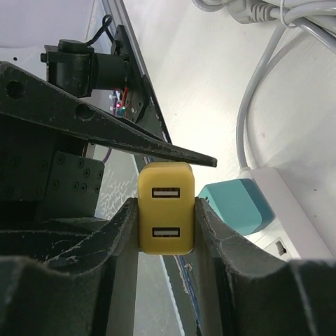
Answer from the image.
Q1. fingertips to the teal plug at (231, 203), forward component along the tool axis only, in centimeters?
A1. Looks like 4.1cm.

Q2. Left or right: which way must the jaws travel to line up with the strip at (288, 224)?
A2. Should be right.

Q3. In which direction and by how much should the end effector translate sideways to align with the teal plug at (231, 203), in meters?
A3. Best guess: 0.048m to the right.

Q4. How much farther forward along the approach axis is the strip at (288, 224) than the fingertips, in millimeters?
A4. Close to 31mm.

